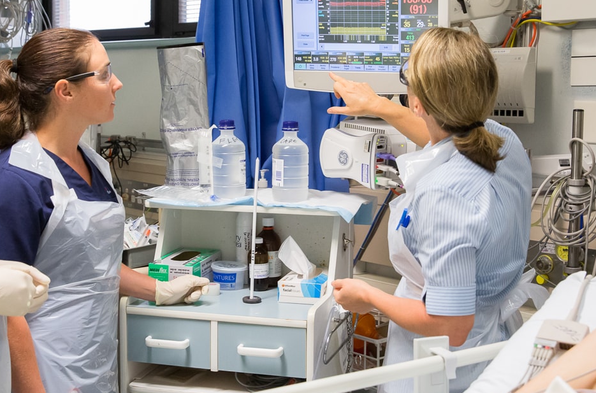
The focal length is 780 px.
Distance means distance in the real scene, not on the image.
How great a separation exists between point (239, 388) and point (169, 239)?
0.51 m

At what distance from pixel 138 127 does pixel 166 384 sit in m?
2.22

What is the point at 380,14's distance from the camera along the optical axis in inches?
90.0

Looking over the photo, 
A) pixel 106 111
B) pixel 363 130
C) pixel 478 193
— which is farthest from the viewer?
pixel 363 130

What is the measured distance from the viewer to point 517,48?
7.91ft

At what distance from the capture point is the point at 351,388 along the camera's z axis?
1.13m

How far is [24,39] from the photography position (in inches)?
162

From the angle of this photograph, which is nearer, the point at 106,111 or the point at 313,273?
the point at 106,111

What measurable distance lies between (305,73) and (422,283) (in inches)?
34.0

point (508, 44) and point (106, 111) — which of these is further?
point (508, 44)

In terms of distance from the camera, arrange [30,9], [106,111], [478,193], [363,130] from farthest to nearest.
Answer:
[30,9], [363,130], [106,111], [478,193]

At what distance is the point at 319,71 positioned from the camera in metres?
2.37

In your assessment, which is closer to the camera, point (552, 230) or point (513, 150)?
point (513, 150)

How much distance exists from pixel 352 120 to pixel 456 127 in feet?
2.28

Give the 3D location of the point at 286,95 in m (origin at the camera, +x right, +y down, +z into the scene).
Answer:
(-0.04, -0.33, 2.55)

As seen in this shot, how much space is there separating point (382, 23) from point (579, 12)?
0.57m

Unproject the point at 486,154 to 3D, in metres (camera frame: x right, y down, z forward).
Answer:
(0.38, -0.09, 1.64)

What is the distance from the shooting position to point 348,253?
7.96 ft

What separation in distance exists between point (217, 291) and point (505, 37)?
1.24m

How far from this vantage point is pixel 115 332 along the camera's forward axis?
1.95 m

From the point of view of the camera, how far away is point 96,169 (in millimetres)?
1931

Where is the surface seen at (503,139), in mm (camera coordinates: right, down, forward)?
(439, -123, 1736)

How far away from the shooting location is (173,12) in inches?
159
